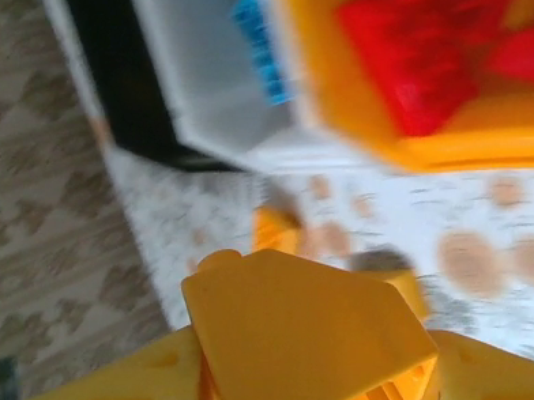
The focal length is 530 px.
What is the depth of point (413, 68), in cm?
21.3
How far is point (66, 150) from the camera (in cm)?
71.6
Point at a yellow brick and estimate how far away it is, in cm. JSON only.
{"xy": [320, 354], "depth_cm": 8.3}
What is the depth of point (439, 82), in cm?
21.7
